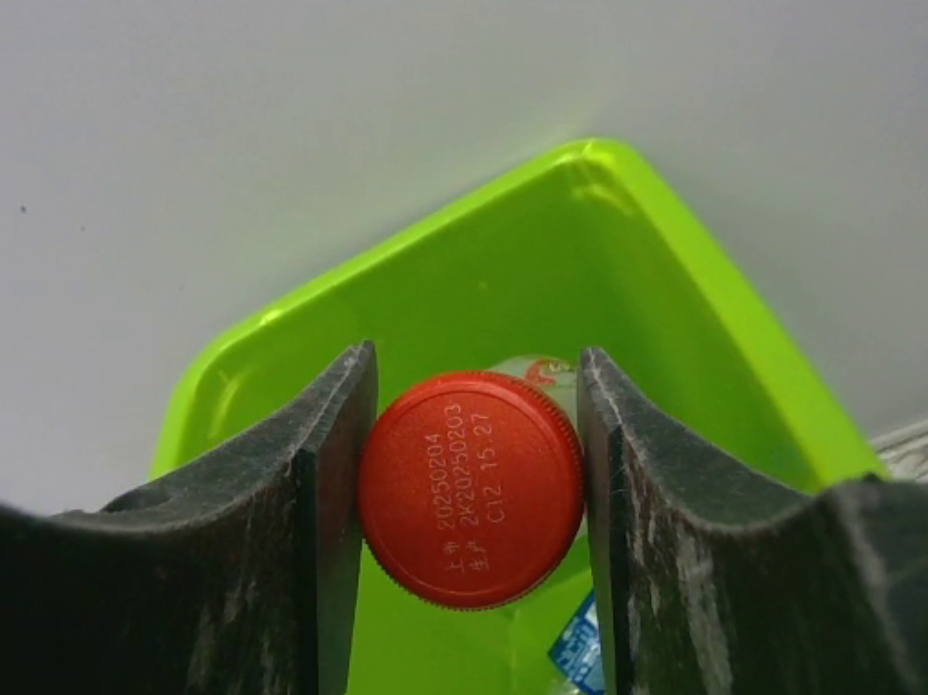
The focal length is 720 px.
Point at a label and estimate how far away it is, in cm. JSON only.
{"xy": [574, 654], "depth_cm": 51.7}
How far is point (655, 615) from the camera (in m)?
0.074
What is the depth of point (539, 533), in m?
0.113
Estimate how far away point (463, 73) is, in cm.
38.0
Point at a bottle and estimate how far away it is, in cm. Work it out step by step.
Location: (474, 468)
Opposite edges: (460, 371), (481, 609)
Size in pixels = √((481 − 460)² + (609 − 371)²) = 239 px
True size ≈ 3.8 cm
Depth = focal length × true size / size in pixels = 720 × 3.8 / 239 = 11.4 cm
